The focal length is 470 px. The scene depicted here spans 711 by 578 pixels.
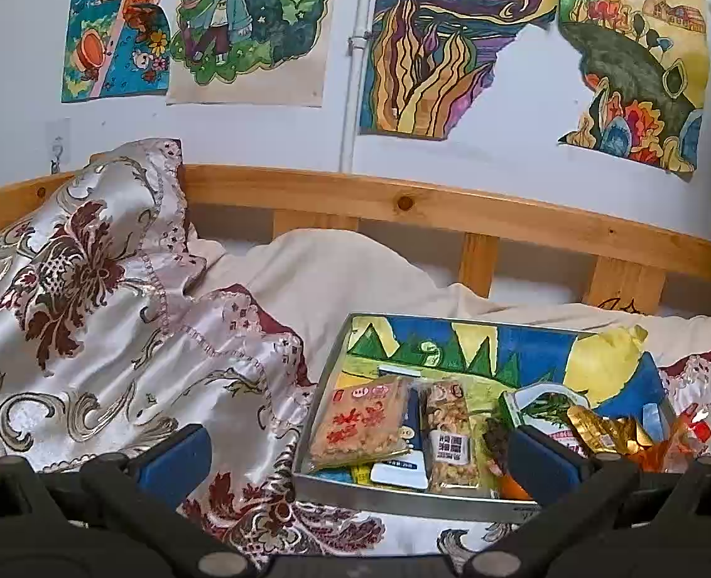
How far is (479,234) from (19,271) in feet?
1.74

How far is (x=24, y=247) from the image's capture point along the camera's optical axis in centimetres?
36.2

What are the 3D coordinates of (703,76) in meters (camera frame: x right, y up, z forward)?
(0.535, 0.341, 0.514)

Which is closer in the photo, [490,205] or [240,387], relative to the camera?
[240,387]

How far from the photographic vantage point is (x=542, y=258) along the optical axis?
2.009ft

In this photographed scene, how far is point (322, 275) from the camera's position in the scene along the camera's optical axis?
1.833 ft

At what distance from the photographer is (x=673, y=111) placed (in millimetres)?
549

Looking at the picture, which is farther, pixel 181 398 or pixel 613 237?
pixel 613 237

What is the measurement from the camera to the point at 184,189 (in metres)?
0.64

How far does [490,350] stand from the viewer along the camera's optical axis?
518 mm

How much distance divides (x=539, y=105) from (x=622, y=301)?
30.4cm

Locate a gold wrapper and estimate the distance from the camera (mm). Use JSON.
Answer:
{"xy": [605, 430], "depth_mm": 360}

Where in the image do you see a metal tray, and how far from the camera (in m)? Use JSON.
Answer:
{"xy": [394, 495], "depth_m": 0.324}

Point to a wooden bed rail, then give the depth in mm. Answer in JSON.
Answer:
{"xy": [419, 207], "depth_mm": 599}

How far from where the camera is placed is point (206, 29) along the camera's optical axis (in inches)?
24.44

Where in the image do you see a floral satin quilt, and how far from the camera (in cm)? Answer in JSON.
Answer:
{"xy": [42, 352], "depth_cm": 33.2}

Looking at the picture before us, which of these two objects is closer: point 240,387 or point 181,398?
point 181,398

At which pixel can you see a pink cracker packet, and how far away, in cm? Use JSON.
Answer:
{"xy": [362, 425], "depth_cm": 36.8}

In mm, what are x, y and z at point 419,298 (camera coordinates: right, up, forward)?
(80, -11, 579)

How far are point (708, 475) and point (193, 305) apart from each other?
0.46 metres

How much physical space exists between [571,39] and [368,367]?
540mm

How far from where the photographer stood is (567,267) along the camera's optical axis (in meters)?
0.61

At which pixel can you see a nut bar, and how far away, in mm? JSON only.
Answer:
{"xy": [451, 438], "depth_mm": 367}
